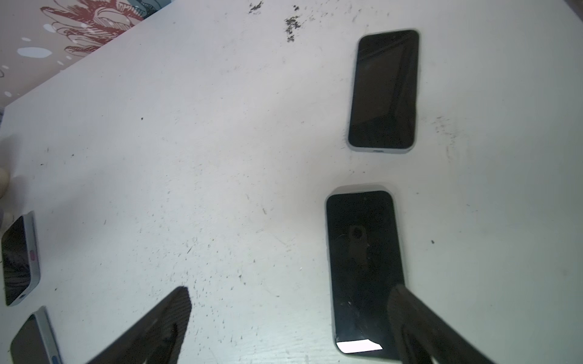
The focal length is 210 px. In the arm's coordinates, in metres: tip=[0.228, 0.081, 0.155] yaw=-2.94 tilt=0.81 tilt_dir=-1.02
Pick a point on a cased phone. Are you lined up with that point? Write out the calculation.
Cased phone: at (363, 252)
Going straight down, the gripper lands at: (333, 264)
Error right in the image ≈ 0.032 m
Error up in the image ≈ 0.012 m
Image right, in the arm's axes = (cos(yaw), sin(yaw)) = (cos(-2.94), sin(-2.94)) = (-0.980, -0.200)
Image up, in the arm's axes = (-sin(yaw), cos(yaw)) = (0.200, -0.980)
Move = error right × image right + error up × image up = 0.032 × (-0.980, -0.200) + 0.012 × (0.200, -0.980) = (-0.029, -0.018) m
New position = tip + move = (0.228, 0.081) + (-0.029, -0.018) = (0.199, 0.063) m
Distance to move = √((-0.029)² + (-0.018)²) = 0.034 m
Lined up (within 0.02 m)? 0.034 ≥ 0.02, so no
